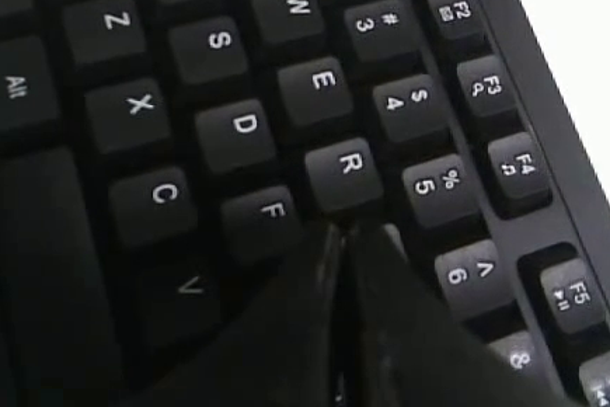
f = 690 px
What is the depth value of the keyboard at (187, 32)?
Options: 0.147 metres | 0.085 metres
0.147 metres
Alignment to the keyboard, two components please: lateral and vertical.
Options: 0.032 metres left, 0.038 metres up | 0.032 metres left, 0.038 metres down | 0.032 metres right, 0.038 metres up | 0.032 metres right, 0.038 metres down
0.032 metres left, 0.038 metres up
